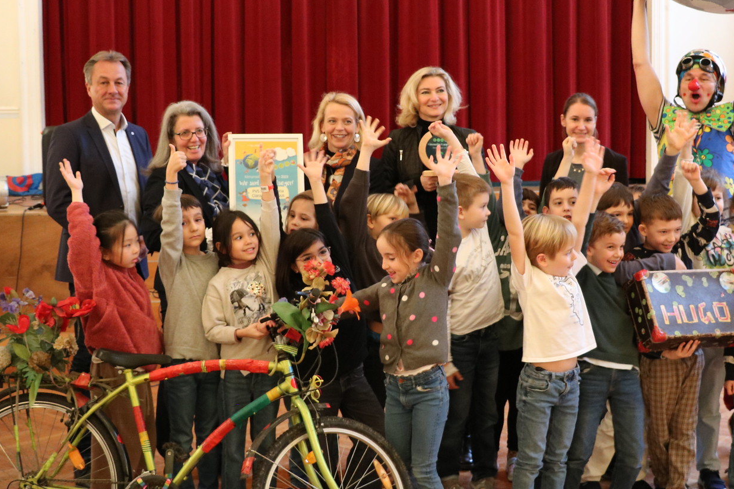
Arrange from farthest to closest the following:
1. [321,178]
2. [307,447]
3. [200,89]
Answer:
[200,89], [321,178], [307,447]

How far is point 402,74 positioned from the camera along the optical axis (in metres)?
7.01

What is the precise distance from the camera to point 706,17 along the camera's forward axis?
265 inches

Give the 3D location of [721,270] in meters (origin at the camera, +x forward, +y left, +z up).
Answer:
(3.10, -1.16, -0.09)

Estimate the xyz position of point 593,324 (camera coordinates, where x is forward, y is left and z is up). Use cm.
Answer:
(301, -71, -25)

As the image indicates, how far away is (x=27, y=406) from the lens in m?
2.80

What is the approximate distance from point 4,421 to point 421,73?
1891mm

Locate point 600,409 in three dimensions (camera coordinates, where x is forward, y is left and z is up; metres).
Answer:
(3.01, -0.73, -0.52)

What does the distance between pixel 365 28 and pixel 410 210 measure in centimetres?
367

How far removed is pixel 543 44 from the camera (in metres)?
6.93

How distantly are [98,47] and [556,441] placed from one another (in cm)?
497

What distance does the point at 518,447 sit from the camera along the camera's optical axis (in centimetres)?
307

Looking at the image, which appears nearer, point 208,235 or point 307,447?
point 307,447

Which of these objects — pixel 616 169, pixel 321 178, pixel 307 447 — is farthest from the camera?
pixel 616 169

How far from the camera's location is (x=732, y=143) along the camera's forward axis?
3.52 m

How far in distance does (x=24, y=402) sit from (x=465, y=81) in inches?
189

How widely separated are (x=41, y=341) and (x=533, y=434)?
4.74ft

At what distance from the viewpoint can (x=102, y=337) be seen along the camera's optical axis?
297cm

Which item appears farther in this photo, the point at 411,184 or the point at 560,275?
the point at 411,184

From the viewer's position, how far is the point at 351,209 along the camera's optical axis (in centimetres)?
330

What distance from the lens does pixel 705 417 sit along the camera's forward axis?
334 centimetres

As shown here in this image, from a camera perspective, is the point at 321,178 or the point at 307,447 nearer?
the point at 307,447

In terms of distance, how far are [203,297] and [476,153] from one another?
1.15 m
